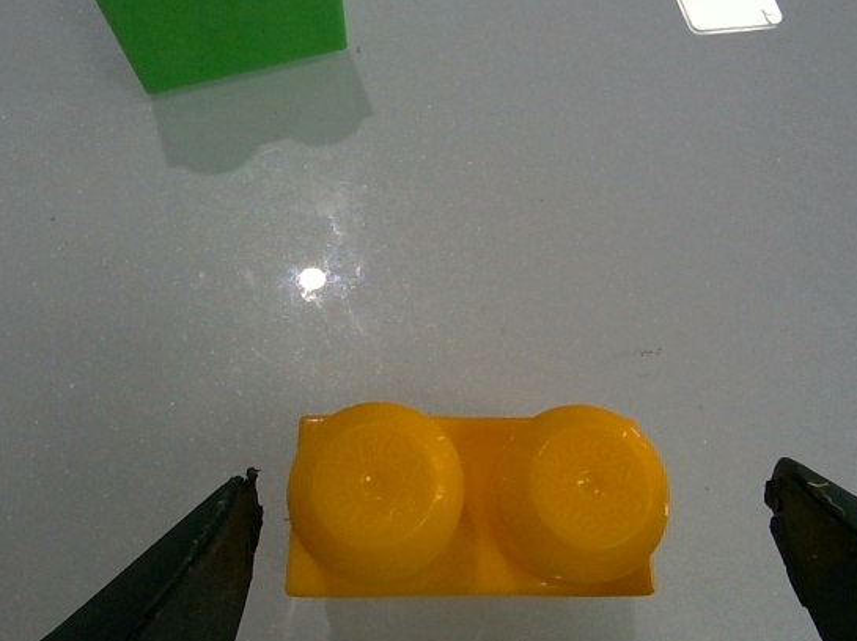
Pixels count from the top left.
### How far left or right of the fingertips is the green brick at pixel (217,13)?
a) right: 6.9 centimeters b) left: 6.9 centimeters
b) left: 6.9 centimeters

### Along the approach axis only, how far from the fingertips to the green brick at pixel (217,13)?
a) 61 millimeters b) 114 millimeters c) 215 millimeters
b) 114 millimeters

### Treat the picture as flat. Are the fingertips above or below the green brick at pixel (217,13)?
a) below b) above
a) below

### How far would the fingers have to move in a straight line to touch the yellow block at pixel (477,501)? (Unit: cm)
0.7 centimeters.

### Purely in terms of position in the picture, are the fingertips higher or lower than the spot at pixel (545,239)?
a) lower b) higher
a) lower

